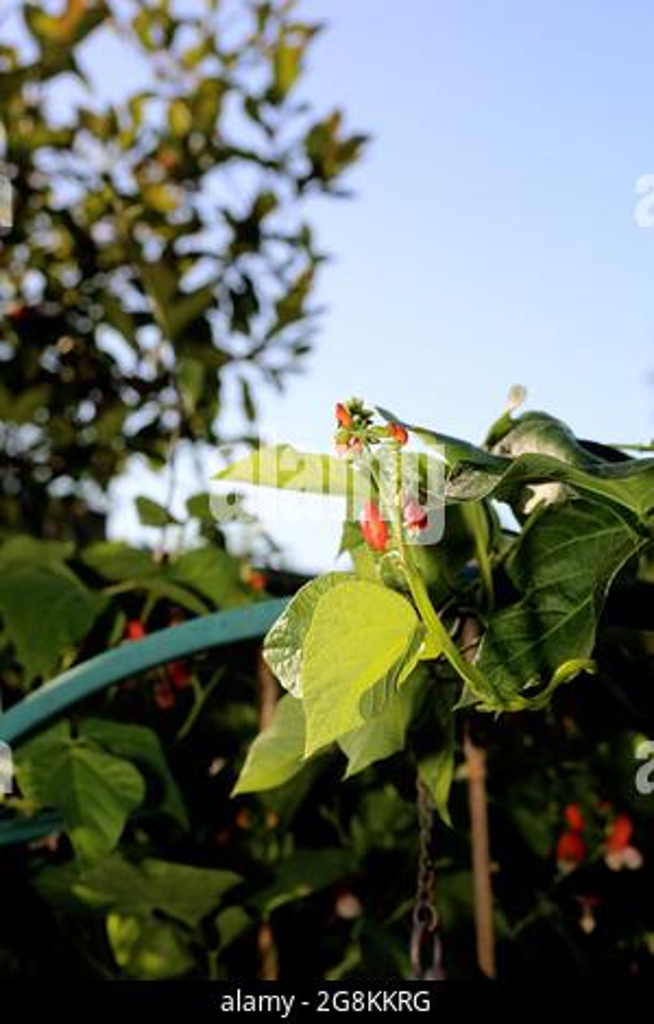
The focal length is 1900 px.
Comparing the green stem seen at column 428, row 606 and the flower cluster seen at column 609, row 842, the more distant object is the flower cluster.
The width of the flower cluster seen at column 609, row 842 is 43 millimeters.
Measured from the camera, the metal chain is 975 millimeters away.
